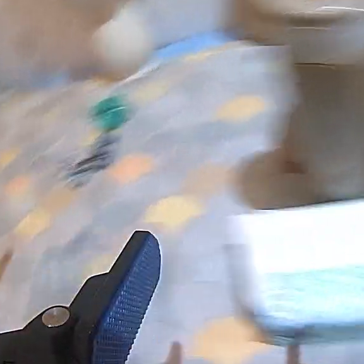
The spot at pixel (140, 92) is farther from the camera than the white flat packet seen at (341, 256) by 12.4 inches.
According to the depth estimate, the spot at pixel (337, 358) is 9.5 inches from the camera.
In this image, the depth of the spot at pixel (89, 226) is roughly 16.8 inches.
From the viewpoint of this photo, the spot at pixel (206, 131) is 17.6 inches away.
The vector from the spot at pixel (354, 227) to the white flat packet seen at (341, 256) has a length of 0.9 inches.
